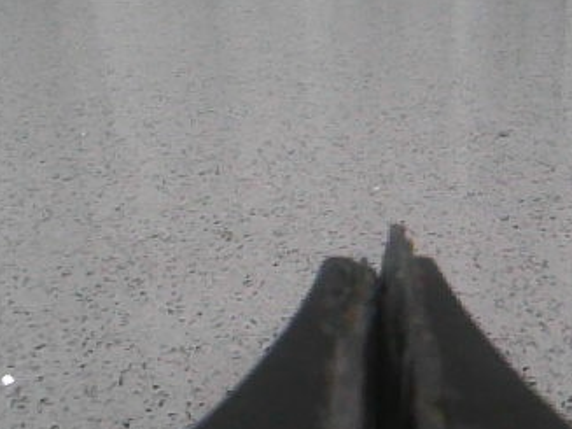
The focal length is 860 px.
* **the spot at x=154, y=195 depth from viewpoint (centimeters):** 38
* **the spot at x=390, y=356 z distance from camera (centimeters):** 10
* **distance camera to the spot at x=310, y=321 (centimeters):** 10
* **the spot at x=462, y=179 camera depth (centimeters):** 38
